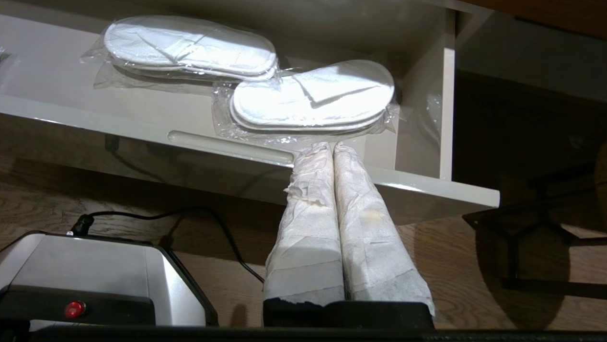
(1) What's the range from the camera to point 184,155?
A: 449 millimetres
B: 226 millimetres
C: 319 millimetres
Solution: C: 319 millimetres
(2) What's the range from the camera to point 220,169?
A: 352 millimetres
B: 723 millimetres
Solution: A: 352 millimetres
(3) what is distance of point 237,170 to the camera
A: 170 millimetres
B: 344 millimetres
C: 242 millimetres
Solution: B: 344 millimetres
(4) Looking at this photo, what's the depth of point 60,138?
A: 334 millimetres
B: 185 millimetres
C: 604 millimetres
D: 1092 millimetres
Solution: A: 334 millimetres
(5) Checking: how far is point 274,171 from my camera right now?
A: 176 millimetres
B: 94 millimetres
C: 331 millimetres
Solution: C: 331 millimetres
